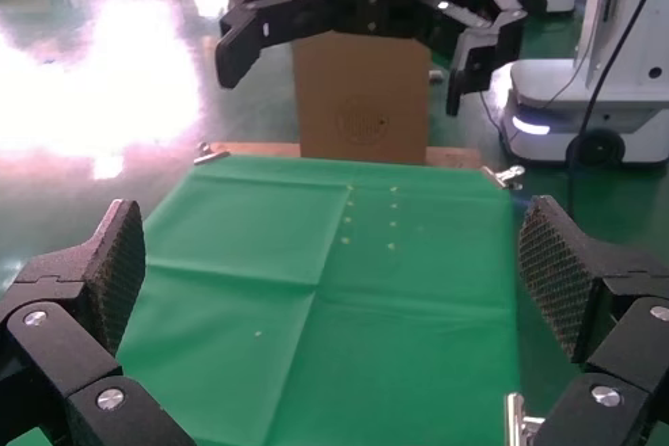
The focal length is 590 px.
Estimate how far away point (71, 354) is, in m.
0.098
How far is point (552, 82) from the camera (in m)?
1.999
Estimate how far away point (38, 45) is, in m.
3.373
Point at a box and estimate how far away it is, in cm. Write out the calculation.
Location: (361, 73)
Edge pixels: (296, 93), (428, 102)
Span in the image = √((428 − 296)² + (102 − 93)²) = 132 px
Physical span ≈ 36.1 cm
Depth = focal length × physical span ÷ span in the image = 590 × 36.1 ÷ 132 = 161.4 cm
